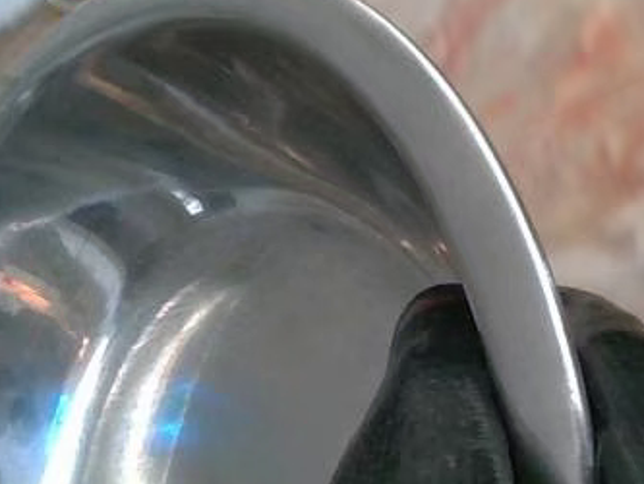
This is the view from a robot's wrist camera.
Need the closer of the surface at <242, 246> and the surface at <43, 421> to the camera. the surface at <242, 246>
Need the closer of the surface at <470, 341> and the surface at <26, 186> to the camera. the surface at <470, 341>
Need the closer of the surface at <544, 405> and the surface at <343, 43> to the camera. the surface at <544, 405>
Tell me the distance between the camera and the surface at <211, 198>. approximately 6.0 inches
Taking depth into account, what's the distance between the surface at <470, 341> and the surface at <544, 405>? approximately 0.4 inches
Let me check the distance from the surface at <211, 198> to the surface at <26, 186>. approximately 1.4 inches
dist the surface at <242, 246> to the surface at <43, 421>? approximately 2.4 inches
